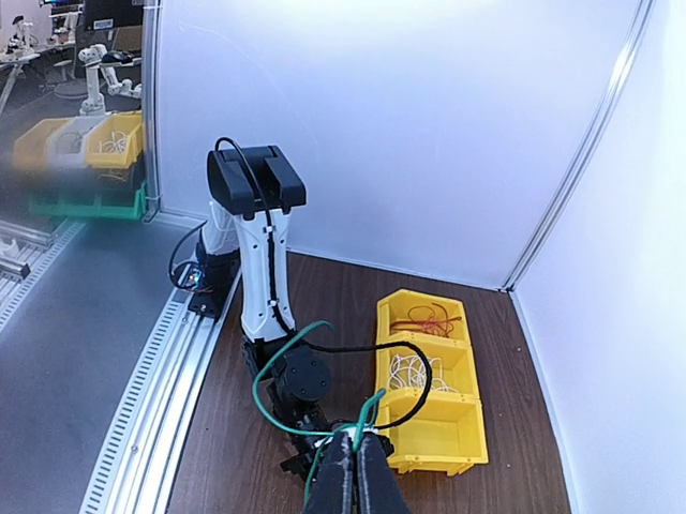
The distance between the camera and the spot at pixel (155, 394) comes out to 52.3 centimeters.
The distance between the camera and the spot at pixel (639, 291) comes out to 52.6 centimeters.
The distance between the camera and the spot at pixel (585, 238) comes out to 71.2 centimeters.
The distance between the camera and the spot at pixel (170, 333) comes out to 62.2 centimeters.
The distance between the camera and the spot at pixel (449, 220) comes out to 88.3 centimeters.
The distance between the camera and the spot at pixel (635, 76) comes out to 55.9 centimeters.
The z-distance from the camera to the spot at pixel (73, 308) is 58.9 centimeters.
